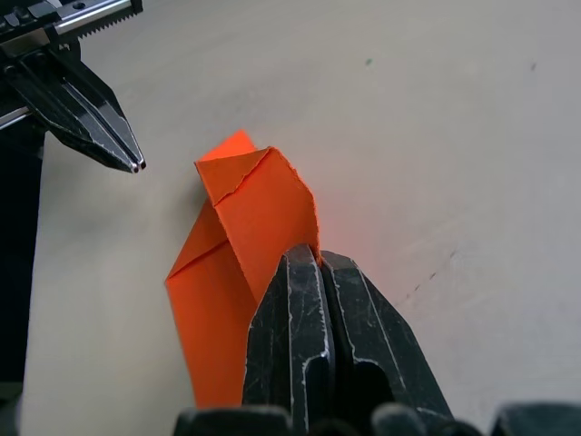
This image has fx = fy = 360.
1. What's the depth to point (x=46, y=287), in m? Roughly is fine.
Approximately 0.20 meters.
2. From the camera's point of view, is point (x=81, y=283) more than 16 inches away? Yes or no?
no
